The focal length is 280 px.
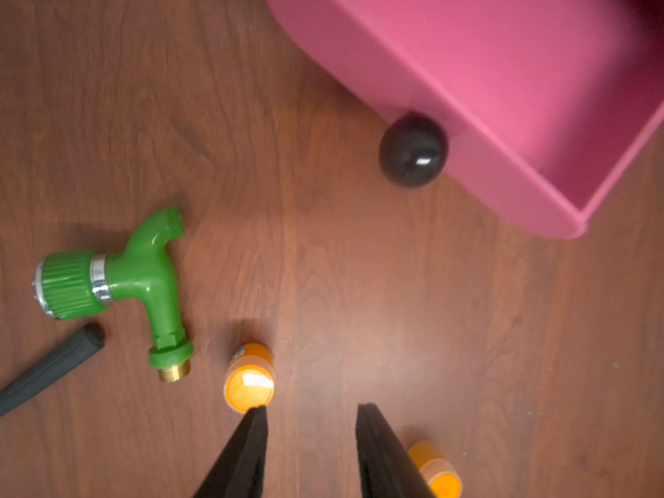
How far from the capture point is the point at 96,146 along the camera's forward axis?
0.573 ft

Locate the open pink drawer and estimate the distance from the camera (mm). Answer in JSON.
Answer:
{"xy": [526, 108], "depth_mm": 147}

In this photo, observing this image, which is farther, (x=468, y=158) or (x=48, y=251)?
(x=48, y=251)

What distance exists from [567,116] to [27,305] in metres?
0.338

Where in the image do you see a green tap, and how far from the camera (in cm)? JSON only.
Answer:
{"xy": [128, 280], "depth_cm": 16.3}

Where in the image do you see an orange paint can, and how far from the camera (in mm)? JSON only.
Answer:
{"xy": [250, 384], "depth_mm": 180}

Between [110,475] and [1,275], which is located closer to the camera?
[1,275]

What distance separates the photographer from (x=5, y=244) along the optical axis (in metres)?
0.168

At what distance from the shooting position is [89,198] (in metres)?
0.177

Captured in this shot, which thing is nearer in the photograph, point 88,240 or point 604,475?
point 88,240

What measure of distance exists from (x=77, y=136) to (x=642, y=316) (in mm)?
505

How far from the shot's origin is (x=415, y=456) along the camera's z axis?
246mm

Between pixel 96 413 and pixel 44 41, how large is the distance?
23.4 cm

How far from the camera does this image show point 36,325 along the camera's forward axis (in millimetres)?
176

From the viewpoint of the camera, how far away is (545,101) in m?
0.148

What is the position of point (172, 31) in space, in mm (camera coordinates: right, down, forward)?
(-105, -133, 178)

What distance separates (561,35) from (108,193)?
272 mm

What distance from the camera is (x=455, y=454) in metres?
0.268

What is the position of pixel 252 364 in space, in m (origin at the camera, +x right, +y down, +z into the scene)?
(-0.053, 0.072, 0.183)

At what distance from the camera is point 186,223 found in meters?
0.191
